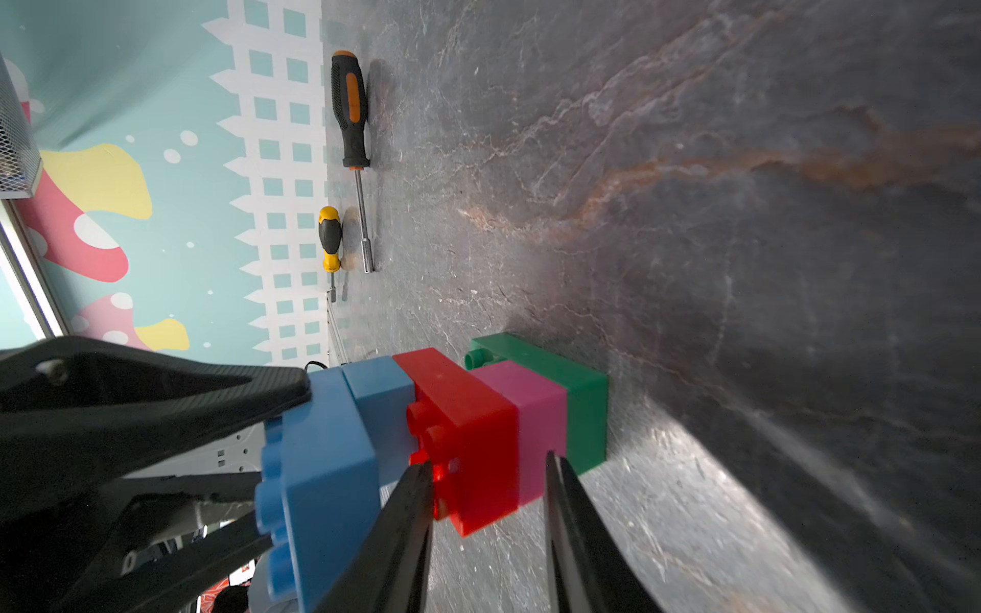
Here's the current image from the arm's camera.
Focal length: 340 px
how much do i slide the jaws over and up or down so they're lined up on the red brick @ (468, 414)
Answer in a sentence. The gripper is lined up with the red brick @ (468, 414) once it moves 0.009 metres to the left and 0.017 metres up.
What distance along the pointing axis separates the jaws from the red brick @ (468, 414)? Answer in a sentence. Projected onto the approach axis, the distance from the fingertips to the red brick @ (468, 414) comes to 0.011 metres.
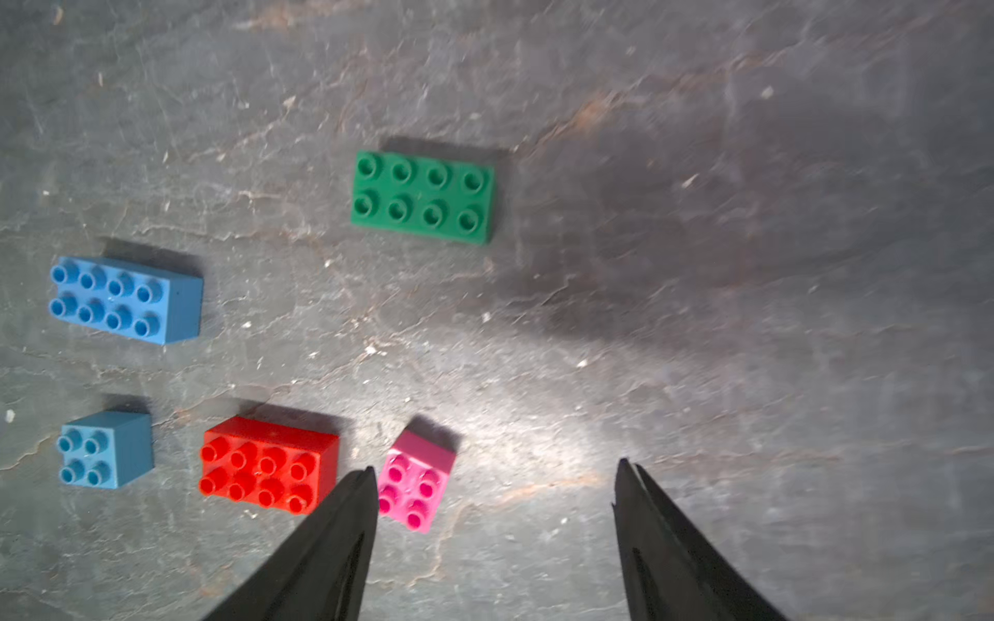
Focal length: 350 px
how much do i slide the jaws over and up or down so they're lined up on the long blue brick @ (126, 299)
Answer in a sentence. The gripper is lined up with the long blue brick @ (126, 299) once it moves 0.192 metres to the left and 0.009 metres up.
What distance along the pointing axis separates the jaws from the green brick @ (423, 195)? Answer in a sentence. Projected onto the approach axis, the distance from the fingertips to the green brick @ (423, 195) comes to 0.098 metres.
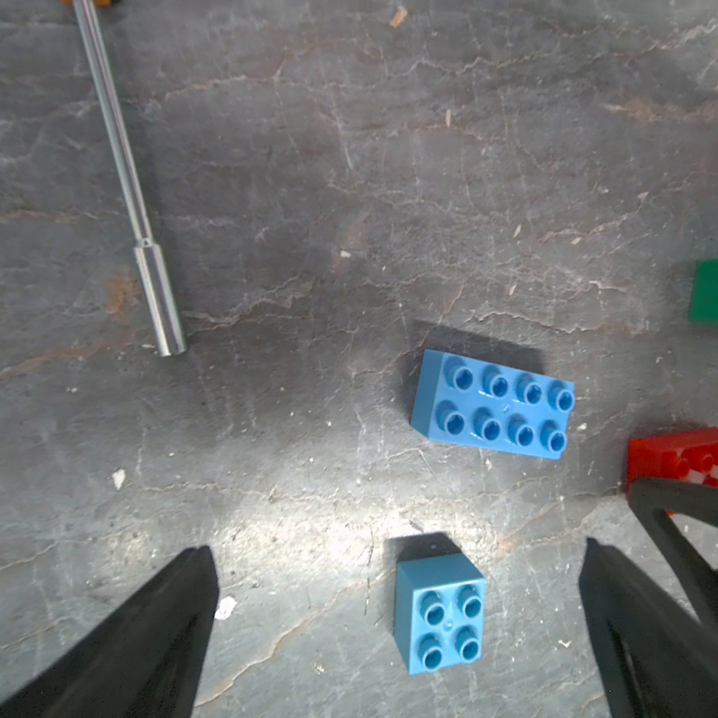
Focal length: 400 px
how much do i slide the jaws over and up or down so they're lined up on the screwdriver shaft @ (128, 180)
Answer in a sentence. The gripper is lined up with the screwdriver shaft @ (128, 180) once it moves 0.080 metres to the left and 0.076 metres up.
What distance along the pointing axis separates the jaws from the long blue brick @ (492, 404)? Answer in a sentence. Projected onto the approach axis, the distance from the fingertips to the long blue brick @ (492, 404) comes to 0.071 metres.
